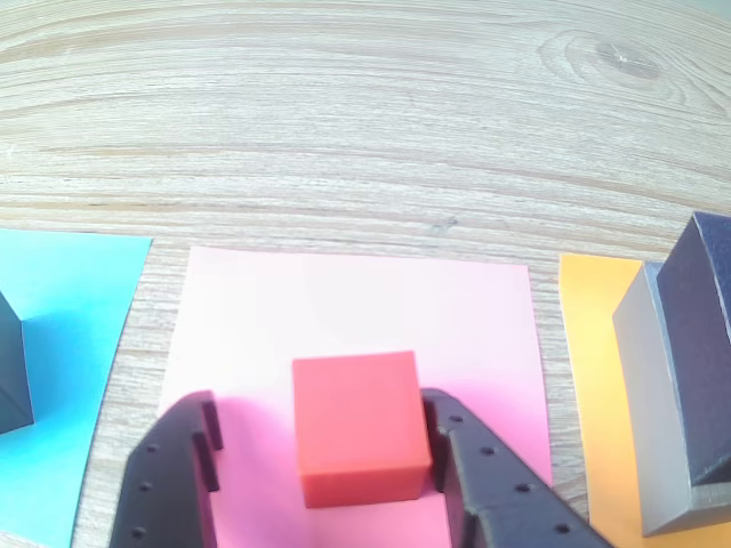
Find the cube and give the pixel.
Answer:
(358,425)

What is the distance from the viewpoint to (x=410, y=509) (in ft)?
0.396

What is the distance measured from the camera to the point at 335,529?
0.387 ft

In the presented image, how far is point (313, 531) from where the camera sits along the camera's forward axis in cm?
11.7

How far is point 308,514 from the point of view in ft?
0.394

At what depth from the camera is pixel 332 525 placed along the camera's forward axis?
11.8 centimetres

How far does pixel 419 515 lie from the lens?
120mm
